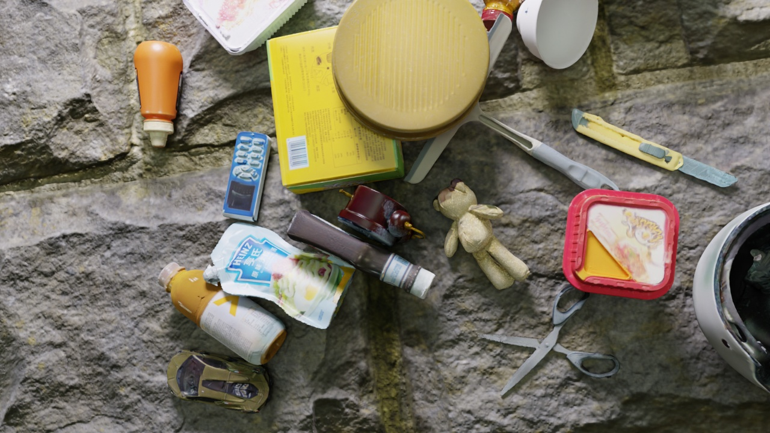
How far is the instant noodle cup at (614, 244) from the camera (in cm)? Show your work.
Edges: (563, 244), (677, 244)
True span across the line of sight ≈ 13.4 cm
Apparent span = 677 - 563 = 114 px
Focal length ≈ 550 px
Depth = focal length · true span / apparent span = 550 · 13.4 / 114 = 64.6 cm
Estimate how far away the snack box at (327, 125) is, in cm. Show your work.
Edges: (323, 28), (348, 186)
True span across the line of sight ≈ 21.8 cm
Apparent span = √((348 - 323)² + (186 - 28)²) = 160 px
Depth = focal length · true span / apparent span = 550 · 21.8 / 160 = 74.9 cm
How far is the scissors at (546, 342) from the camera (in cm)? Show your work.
Edges: (485, 339), (587, 293)
True span across the line of sight ≈ 14.2 cm
Apparent span = √((587 - 485)² + (339 - 293)²) = 112 px
Depth = focal length · true span / apparent span = 550 · 14.2 / 112 = 69.7 cm
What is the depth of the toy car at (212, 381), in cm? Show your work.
Edges: (167, 370), (270, 391)
True span across the line of sight ≈ 14.4 cm
Apparent span = √((270 - 167)² + (391 - 370)²) = 105 px
Depth = focal length · true span / apparent span = 550 · 14.4 / 105 = 75.4 cm
